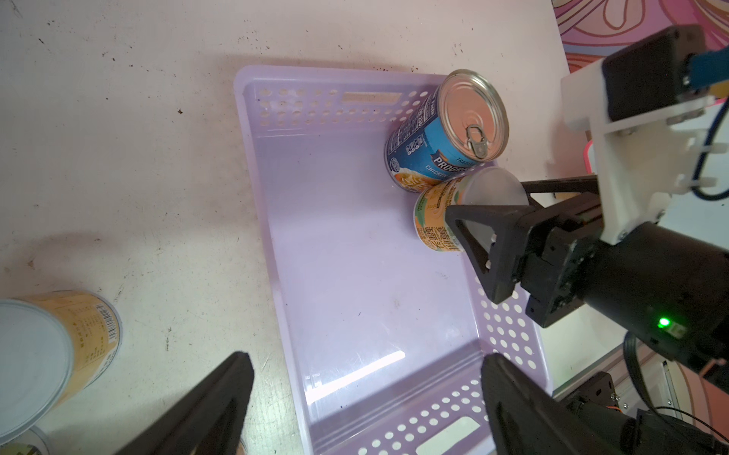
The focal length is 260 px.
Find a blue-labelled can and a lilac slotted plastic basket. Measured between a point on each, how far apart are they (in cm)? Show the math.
Blue-labelled can: at (426, 149), depth: about 25.3 cm
Lilac slotted plastic basket: at (307, 106), depth: about 23.9 cm
Offset in the image plane: about 12.0 cm
Depth offset = 25.3 - 23.9 = 1.4 cm
Distance = sqrt(offset in the image plane^2 + depth offset^2) = sqrt(12.0^2 + 1.4^2) = 12.1 cm
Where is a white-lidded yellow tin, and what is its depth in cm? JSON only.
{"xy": [434, 221], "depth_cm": 27.1}
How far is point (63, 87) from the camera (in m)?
0.212
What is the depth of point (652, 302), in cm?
13.4
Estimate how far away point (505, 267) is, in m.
0.175
